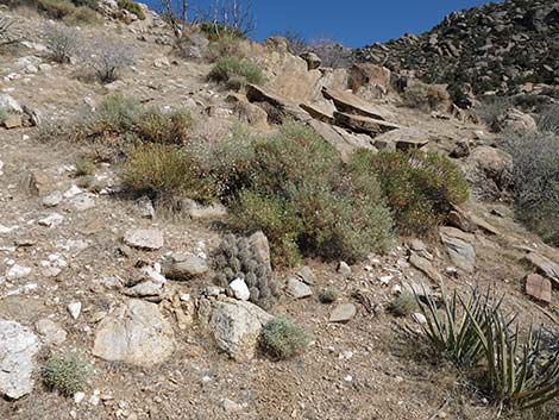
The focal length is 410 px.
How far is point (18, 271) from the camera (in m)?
3.12
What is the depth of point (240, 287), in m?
3.36
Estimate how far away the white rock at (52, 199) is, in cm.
413.3
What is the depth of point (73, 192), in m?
4.33
